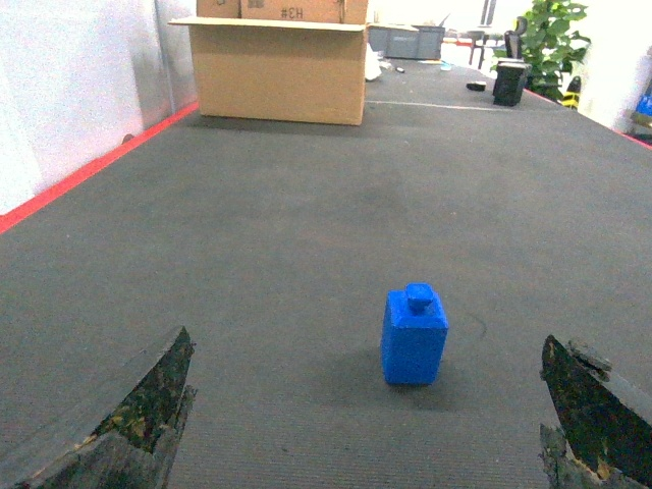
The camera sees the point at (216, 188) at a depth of 733 millimeters.
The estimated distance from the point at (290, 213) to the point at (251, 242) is 110 millimeters.
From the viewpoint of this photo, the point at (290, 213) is 659 millimeters away.
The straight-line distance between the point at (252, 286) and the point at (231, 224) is 166 millimeters.
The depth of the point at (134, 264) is 517 millimeters.
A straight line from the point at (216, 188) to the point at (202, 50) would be 553 millimeters long.
